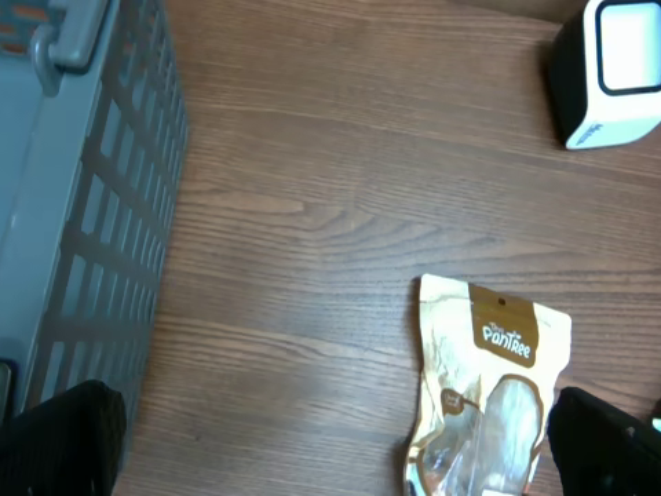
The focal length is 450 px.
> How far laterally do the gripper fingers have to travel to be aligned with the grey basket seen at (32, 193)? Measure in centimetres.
Left 10.3 cm
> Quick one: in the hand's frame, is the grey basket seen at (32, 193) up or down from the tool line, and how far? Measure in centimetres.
Up 2.2 cm
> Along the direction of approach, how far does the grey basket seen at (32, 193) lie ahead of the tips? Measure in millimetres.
~75 mm
